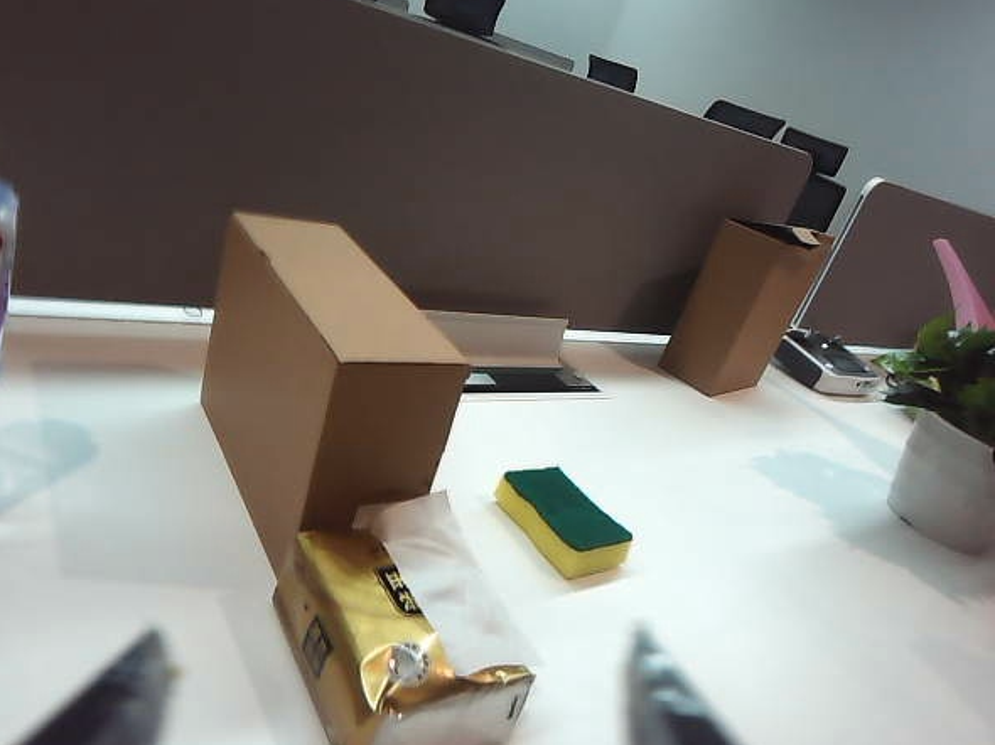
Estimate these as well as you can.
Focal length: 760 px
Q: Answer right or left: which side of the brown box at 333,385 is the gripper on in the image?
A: right
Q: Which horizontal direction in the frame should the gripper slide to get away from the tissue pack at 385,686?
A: right
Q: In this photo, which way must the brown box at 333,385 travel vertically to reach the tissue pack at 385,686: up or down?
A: down
